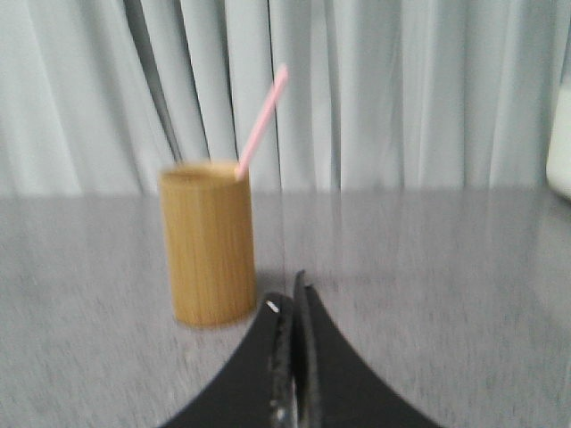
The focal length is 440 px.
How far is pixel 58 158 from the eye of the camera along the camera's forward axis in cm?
83.0

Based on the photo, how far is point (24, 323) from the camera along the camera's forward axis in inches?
16.31

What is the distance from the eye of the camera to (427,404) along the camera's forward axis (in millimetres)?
292

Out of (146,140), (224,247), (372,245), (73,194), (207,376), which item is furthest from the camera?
(73,194)

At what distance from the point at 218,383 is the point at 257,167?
732 millimetres

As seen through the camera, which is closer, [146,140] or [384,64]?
[384,64]

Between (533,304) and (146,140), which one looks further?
(146,140)

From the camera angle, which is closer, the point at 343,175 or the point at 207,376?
the point at 207,376

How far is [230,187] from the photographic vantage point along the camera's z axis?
0.366m

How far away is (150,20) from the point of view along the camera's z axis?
724mm

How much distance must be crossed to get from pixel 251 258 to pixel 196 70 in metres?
0.462

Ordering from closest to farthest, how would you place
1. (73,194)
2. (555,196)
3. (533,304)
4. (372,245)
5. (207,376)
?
(207,376), (533,304), (372,245), (555,196), (73,194)

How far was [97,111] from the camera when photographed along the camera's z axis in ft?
2.574

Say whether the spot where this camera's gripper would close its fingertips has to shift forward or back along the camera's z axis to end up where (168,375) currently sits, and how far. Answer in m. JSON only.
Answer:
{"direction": "forward", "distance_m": 0.217}

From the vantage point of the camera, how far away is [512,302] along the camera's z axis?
1.333ft

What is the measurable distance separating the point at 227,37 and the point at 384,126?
305 millimetres

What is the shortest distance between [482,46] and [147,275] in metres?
0.610

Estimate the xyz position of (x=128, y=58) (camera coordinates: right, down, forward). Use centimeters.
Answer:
(-25.6, -24.2, 73.6)

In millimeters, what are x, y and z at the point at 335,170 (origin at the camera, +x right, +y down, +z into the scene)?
(96, -60, 803)

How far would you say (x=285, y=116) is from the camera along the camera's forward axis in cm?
76.4

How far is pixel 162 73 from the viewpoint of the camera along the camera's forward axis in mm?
752

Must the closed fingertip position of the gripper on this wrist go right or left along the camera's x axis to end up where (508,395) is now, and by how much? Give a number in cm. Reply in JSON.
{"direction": "right", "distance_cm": 14.8}

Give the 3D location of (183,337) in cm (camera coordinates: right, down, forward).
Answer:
(-8.6, 11.6, 38.2)

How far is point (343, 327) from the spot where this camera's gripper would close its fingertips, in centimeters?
28.0

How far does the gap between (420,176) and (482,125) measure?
129 mm

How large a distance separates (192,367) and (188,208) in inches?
4.91

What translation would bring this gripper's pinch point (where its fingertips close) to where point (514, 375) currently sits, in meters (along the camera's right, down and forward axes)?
(0.161, 0.090, 0.197)
